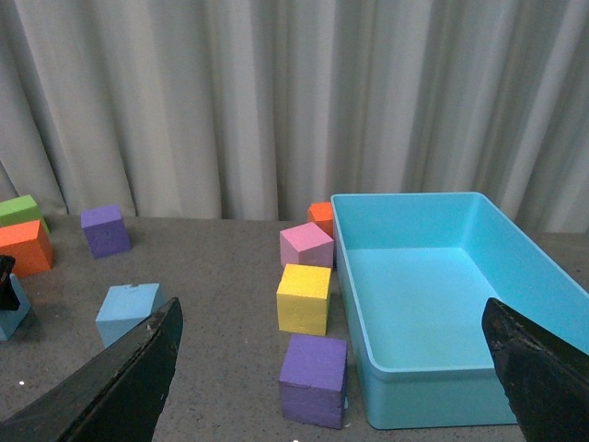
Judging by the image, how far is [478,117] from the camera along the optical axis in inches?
22.97

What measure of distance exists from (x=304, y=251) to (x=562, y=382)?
0.433 meters

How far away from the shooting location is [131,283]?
547 mm

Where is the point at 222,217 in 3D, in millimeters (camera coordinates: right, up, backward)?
(-146, 16, -734)

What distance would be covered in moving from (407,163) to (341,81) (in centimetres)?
18.1

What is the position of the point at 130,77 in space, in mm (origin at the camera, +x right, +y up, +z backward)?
(-271, 243, -598)

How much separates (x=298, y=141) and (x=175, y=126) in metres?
0.218

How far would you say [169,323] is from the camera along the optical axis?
9.0 cm

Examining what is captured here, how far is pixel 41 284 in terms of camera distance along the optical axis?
548mm

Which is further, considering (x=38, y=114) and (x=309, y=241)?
(x=38, y=114)

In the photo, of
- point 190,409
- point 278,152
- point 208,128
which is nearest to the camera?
point 190,409

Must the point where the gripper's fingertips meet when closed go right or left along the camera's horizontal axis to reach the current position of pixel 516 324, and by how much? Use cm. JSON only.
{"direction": "right", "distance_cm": 4.5}

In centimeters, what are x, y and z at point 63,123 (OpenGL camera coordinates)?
(-38.5, 16.9, -60.2)

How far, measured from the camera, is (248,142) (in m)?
0.638

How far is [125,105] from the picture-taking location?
2.061 feet

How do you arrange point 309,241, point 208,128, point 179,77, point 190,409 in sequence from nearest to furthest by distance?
point 190,409, point 309,241, point 179,77, point 208,128

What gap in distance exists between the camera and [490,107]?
57.4 cm

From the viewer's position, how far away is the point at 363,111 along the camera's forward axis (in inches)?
26.02

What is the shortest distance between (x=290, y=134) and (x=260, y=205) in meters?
0.143

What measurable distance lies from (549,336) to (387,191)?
0.624 meters

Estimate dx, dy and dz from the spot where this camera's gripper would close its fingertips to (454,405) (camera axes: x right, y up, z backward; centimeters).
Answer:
(13.5, -13.9, -22.6)

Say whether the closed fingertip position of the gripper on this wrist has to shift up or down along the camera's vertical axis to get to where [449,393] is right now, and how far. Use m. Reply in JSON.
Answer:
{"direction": "down", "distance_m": 0.123}

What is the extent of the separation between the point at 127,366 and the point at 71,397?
1.0cm

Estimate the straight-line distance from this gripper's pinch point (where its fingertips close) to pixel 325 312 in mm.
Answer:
342

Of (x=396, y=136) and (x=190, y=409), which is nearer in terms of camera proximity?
(x=190, y=409)

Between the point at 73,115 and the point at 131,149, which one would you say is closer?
the point at 73,115

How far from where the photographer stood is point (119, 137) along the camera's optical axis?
0.654 m
